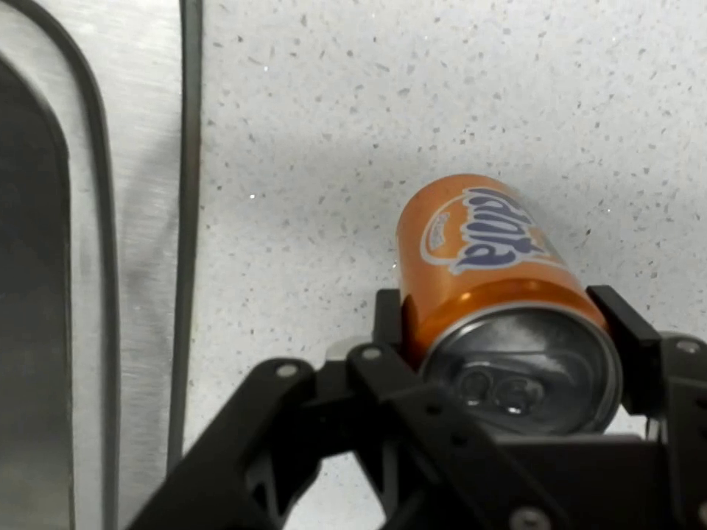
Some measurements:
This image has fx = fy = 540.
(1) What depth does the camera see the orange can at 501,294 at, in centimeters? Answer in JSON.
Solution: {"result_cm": 13.2}
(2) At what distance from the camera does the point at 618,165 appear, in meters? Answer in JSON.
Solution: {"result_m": 0.218}
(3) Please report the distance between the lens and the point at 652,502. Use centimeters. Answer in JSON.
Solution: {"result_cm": 7.7}
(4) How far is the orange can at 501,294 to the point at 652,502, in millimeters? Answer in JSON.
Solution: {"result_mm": 62}
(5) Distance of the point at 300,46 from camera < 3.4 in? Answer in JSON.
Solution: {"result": false}
